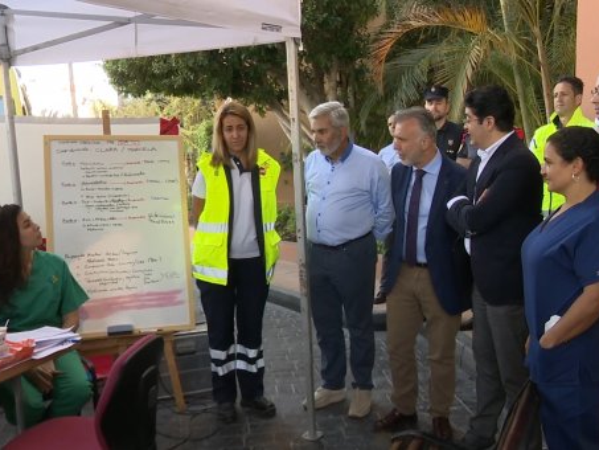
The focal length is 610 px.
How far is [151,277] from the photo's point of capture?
4.09 metres

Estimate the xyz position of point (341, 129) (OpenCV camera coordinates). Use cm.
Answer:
(27, -61, 389)

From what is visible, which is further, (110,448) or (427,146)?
(427,146)

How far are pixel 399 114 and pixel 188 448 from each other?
2.35 m

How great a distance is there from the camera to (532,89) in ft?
23.2

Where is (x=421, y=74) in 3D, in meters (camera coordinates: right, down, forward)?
(1.58, -1.95, 7.85)

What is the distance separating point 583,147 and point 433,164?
1252 millimetres

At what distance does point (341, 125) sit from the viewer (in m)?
3.89

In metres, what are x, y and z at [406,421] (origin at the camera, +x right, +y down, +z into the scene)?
(0.67, 1.23, 3.78)

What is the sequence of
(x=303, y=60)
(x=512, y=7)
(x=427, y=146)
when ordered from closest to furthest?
(x=427, y=146)
(x=512, y=7)
(x=303, y=60)

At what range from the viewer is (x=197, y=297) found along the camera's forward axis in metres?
7.37

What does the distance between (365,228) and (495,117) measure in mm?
1204

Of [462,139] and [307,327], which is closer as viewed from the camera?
[307,327]

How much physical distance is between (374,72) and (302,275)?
5.26 metres

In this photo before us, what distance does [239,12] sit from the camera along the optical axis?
3054 millimetres

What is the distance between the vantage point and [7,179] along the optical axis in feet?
15.6

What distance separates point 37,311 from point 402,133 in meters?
2.24

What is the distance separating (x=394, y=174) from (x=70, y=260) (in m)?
2.11

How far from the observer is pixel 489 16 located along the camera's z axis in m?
7.88

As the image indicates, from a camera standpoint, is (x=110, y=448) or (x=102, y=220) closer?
(x=110, y=448)

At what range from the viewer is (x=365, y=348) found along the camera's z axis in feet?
13.0

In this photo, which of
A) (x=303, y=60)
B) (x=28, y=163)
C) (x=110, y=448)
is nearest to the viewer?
(x=110, y=448)

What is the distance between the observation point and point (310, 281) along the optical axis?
4071 mm
